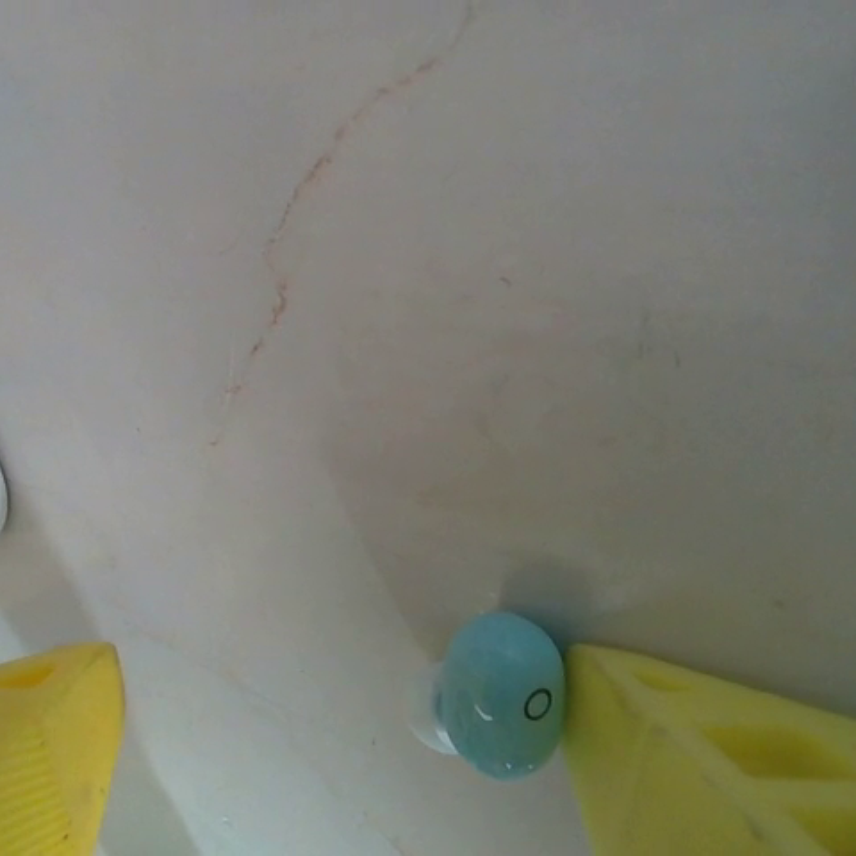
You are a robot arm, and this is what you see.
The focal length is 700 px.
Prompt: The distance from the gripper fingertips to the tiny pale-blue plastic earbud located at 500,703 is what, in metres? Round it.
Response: The Euclidean distance from the gripper fingertips to the tiny pale-blue plastic earbud located at 500,703 is 0.02 m.

